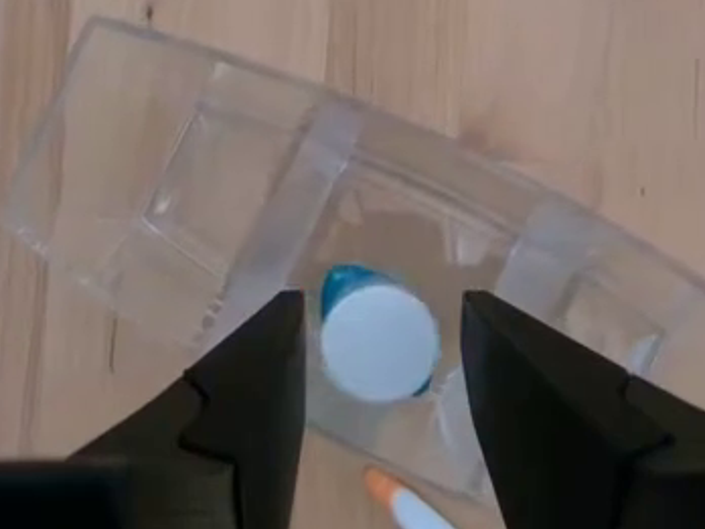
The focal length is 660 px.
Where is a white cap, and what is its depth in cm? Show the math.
Pixel: (379, 341)
Edge pixels: (321, 342), (438, 342)
Span in the image = 438 - 321 = 117 px
Real span ~ 1.8 cm
Distance from the camera = focal length * real span / span in the image = 660 * 1.8 / 117 = 10.2 cm
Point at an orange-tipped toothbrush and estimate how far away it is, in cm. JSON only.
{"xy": [418, 523], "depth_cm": 21.4}
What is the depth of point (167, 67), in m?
0.232
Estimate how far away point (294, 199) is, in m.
0.225
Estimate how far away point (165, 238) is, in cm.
23.0
